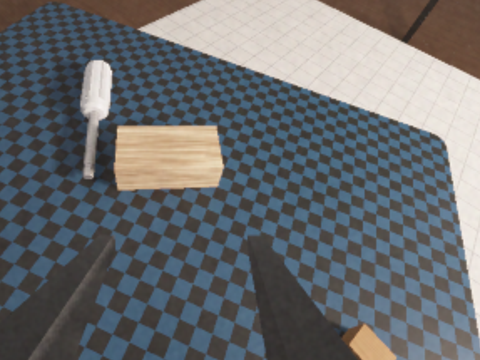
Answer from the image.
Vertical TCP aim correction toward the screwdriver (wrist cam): Up.
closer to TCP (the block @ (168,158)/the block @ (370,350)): The block @ (168,158).
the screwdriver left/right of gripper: Left.
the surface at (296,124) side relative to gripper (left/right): Right.
